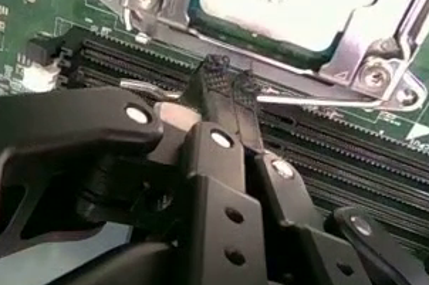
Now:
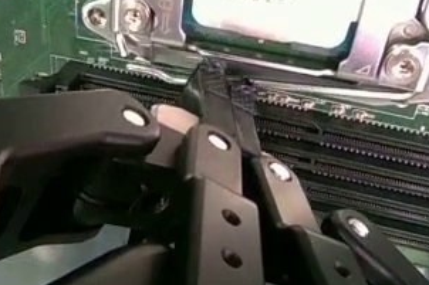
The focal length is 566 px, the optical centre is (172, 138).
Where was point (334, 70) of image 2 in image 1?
[315, 71]
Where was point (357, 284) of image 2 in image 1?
on the gripper
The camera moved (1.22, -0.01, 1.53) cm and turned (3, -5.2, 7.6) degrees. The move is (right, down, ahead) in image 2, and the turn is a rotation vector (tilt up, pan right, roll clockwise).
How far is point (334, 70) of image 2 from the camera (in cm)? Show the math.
Match in image 1: (315, 71)
Lens distortion: small
With the camera's turn undone = (315, 71) rotated by (-3, 5.2, -7.6) degrees = (361, 77)
Parallax in x = 361 − 334 = 27 px
Pixels from centre = 361 − 172 = 189 px
Depth = (focal length × move right − pixels from centre × move ahead) ÷ parallax = (566 × 1.22 − 189 × 1.53) ÷ 27 = (690.52 − 289.17) ÷ 27 = 401.35 ÷ 27 = 14.9 cm
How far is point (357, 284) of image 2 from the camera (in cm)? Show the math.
Match in image 1: it moves with the camera, so can't triangulate
Depth ≈ 9.3 cm
